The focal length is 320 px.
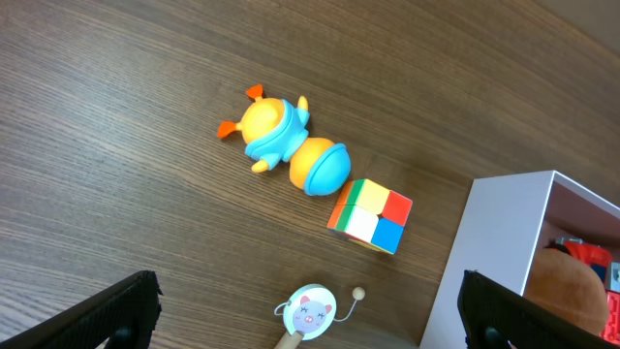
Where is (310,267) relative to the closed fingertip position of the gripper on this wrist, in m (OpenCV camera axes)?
(0.001, 0.053, 0.202)

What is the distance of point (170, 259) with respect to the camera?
0.877 ft

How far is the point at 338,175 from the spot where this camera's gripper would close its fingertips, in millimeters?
177

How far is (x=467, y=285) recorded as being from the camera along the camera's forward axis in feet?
0.30

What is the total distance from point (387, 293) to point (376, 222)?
0.10 metres

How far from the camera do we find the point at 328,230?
1.003 ft

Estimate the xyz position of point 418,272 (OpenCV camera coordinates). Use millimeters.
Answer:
(112, 102, 325)

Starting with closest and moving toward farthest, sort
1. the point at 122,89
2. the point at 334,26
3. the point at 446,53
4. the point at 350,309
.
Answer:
the point at 122,89 < the point at 350,309 < the point at 334,26 < the point at 446,53

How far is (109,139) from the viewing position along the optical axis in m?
0.27

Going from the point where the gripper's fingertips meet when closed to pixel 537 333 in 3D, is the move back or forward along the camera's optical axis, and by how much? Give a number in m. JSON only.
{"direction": "back", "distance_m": 0.032}

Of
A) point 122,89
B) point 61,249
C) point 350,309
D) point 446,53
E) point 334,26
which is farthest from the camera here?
point 446,53

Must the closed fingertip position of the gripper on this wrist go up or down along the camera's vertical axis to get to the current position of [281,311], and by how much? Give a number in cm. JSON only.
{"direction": "down", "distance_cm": 9.1}

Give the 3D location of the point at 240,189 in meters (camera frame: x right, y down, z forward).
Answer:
(-0.064, 0.013, 0.288)

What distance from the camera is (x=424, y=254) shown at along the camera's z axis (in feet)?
1.08

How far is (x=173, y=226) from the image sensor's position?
271 mm

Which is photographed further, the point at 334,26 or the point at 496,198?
the point at 334,26

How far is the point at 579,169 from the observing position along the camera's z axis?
39.9 centimetres

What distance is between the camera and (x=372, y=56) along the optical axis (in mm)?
339

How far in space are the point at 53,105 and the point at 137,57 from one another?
0.08m

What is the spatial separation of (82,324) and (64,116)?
0.856 ft

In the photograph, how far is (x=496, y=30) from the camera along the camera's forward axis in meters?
0.39

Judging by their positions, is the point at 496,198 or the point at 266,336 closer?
the point at 266,336

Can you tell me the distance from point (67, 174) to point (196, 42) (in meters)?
0.16

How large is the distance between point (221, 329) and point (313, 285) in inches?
3.46

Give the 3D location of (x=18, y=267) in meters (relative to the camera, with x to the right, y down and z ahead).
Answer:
(-0.224, 0.071, 0.239)

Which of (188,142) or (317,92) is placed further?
(317,92)

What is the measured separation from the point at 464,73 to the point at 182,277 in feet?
1.22
